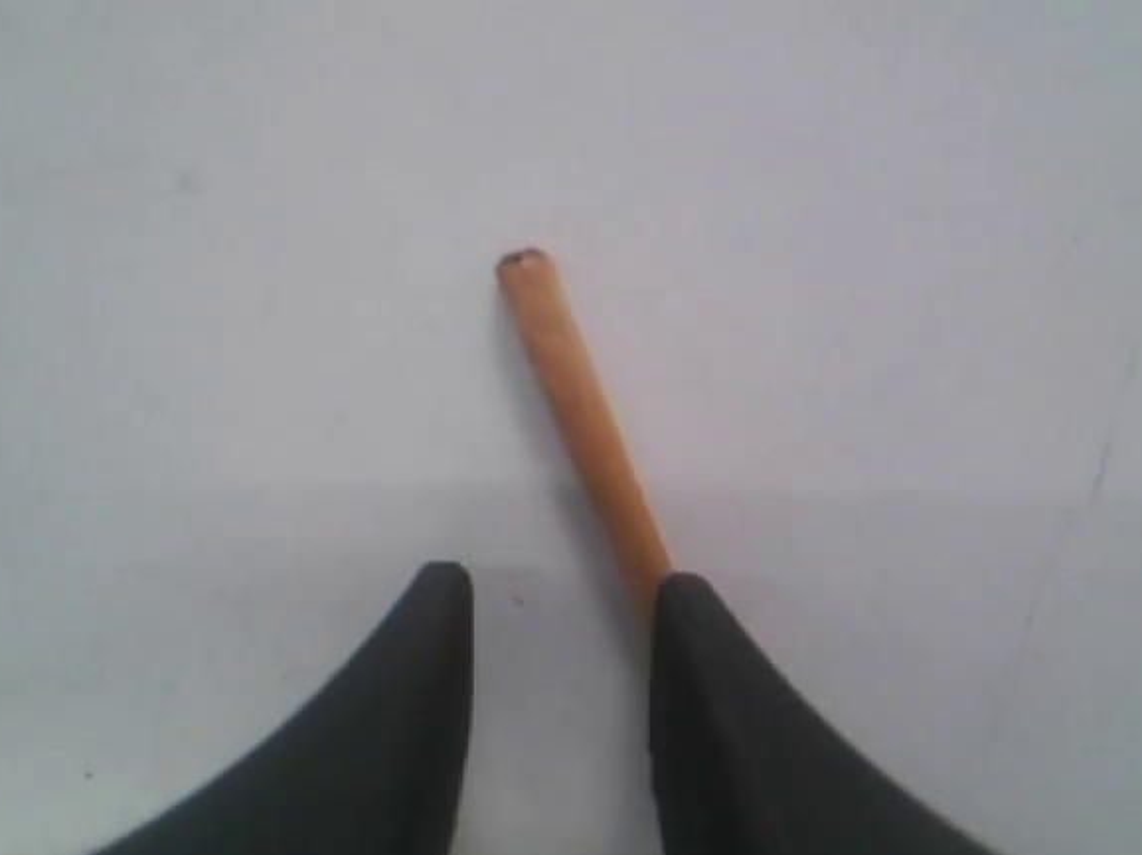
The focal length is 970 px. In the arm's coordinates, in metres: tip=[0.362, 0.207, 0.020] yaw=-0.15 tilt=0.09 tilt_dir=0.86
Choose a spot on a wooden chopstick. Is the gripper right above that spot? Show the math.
Wooden chopstick: pixel (575, 405)
Where the gripper would land: (556, 625)
Offset right in the picture ≈ 0.001 m
Offset up in the picture ≈ 0.032 m
Picture right, in the arm's axes = (cos(yaw), sin(yaw)) = (cos(-0.15), sin(-0.15)) = (0.989, -0.149)
Picture up, in the arm's axes = (-sin(yaw), cos(yaw)) = (0.149, 0.989)
Move = offset right × picture right + offset up × picture up = 0.001 × (0.989, -0.149) + 0.032 × (0.149, 0.989) = (0.006, 0.031) m
Goal = tip + move = (0.362, 0.207) + (0.006, 0.031) = (0.368, 0.238) m
Distance to move = √(0.006² + 0.031²) = 0.032 m
Lined up (within 0.02 m)? 0.032 ≥ 0.02, so no
